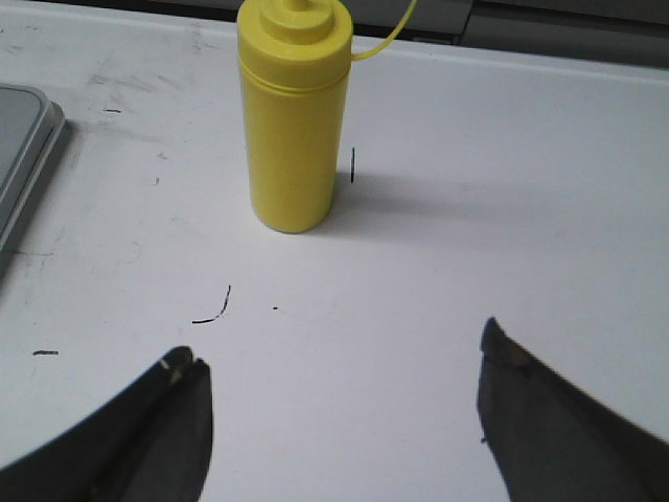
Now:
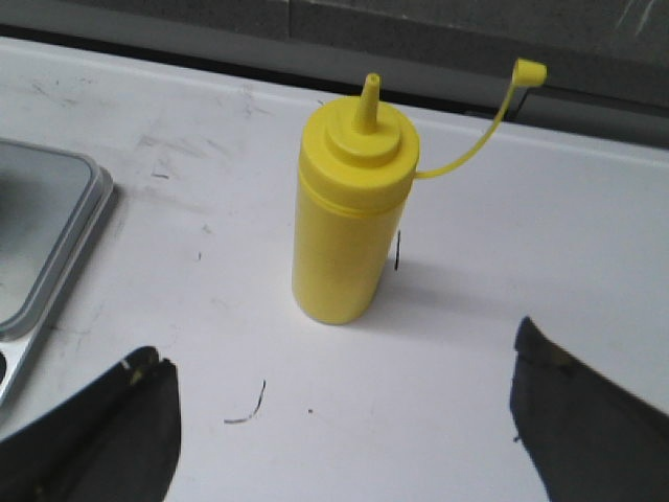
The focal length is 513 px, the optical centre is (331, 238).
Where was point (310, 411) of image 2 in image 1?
[275, 308]
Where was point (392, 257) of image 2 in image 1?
[347, 171]
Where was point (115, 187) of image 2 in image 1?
[67, 122]
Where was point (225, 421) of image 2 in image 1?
[193, 322]
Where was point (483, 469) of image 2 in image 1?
[440, 346]
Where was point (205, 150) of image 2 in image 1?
[156, 84]
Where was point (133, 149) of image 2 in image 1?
[83, 87]
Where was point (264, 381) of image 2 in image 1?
[229, 286]
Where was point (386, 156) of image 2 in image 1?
[320, 30]
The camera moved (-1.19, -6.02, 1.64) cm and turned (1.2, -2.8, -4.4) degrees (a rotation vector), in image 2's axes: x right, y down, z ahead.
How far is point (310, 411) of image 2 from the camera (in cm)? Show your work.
Match in image 1: (275, 308)
Lens distortion: small
Without the rotation = (275, 308) rotated by (-1.2, 2.8, 4.4) degrees = (295, 315)
Parallax in y = 315 - 411 = -96 px
Pixels from centre = 315 - 238 = 77 px
Depth = (focal length * move down - pixels from centre * move ahead) / parallax = (513 * (-6.02) - 77 * 1.64) / (-96) = (-3088.26 - 126.28) / (-96) = -3214.54 / (-96) = 33.5 cm
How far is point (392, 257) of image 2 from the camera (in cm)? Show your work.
Match in image 1: (347, 171)
Lens distortion: small
Without the rotation = (347, 171) rotated by (-1.2, 2.8, 4.4) degrees = (377, 184)
Parallax in y = 184 - 257 = -73 px
Pixels from centre = 184 - 238 = -54 px
Depth = (focal length * move down - pixels from centre * move ahead) / parallax = (513 * (-6.02) - (-54) * 1.64) / (-73) = (-3088.26 - (-88.56)) / (-73) = -2999.7 / (-73) = 41.1 cm
